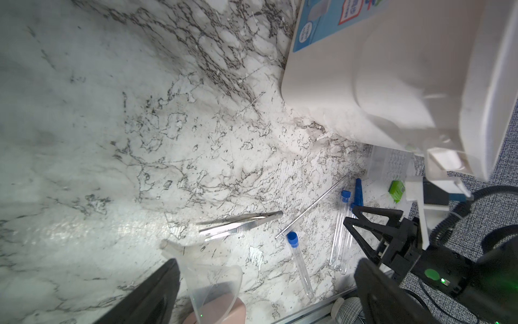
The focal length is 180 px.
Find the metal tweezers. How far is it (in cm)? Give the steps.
Location: (256, 219)
Edge pixels: (212, 234), (281, 210)
Apparent size = sqrt((281 - 212)^2 + (234 - 210)^2) = 73 px
Real size: about 10.0 cm
Distance from the camera = focal length * real size / apparent size = 180 * 10.0 / 73 = 24.7 cm
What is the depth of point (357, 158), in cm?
36.3
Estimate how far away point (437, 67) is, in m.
0.093
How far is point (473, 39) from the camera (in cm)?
8.3
